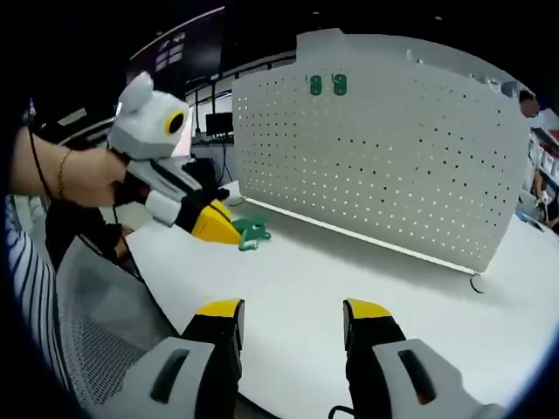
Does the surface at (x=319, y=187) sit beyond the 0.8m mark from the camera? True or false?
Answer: False.
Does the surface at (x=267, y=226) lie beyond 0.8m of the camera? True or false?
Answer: False.
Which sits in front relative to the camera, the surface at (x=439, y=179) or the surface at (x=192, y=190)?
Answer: The surface at (x=192, y=190).
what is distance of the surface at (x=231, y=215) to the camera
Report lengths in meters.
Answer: 0.498m.
